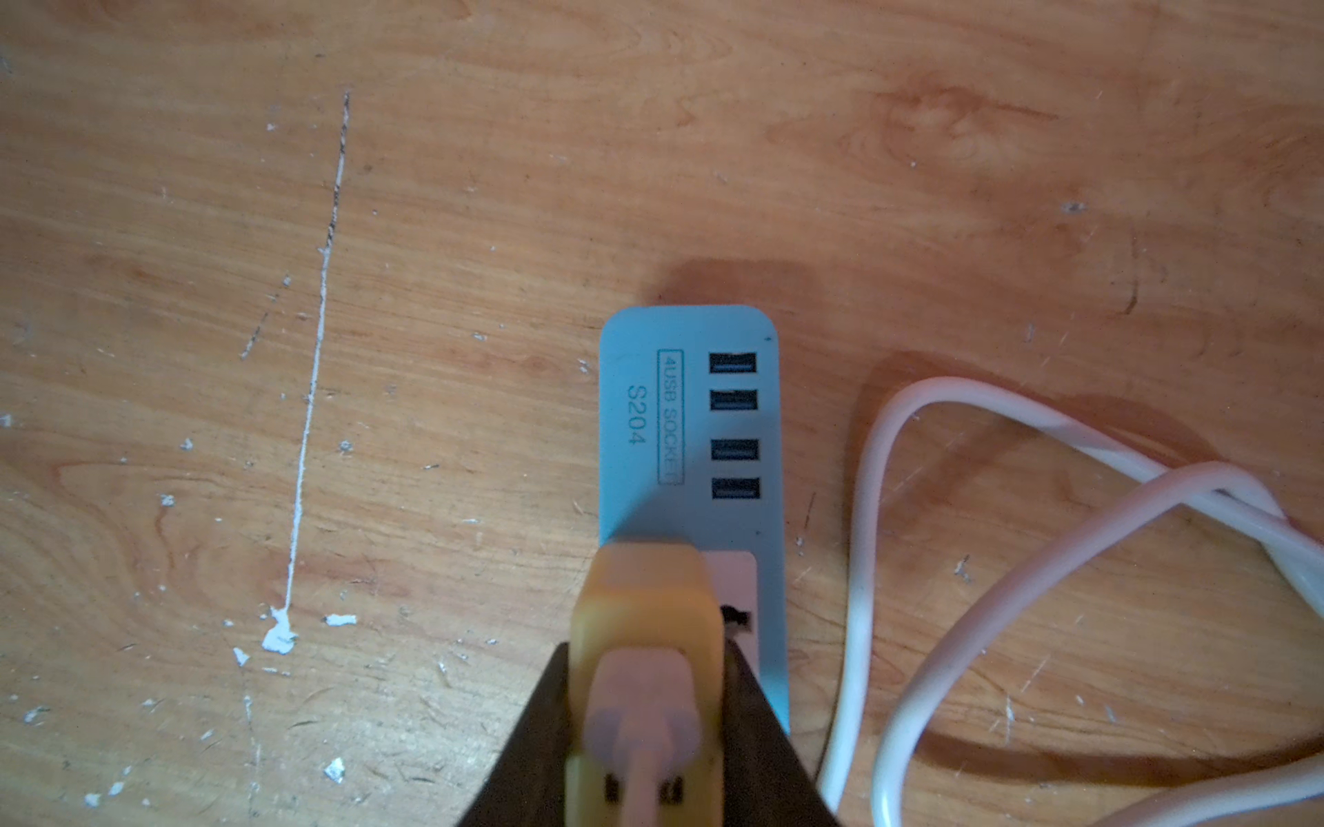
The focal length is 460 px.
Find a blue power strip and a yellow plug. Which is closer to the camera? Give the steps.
Blue power strip: pixel (691, 389), depth ~ 12.2 cm
Yellow plug: pixel (645, 604), depth ~ 7.7 cm
Comparison: 7.7 < 12.2
Closer to the camera: yellow plug
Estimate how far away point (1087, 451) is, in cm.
14.7
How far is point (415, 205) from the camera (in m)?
0.161
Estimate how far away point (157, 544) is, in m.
0.155
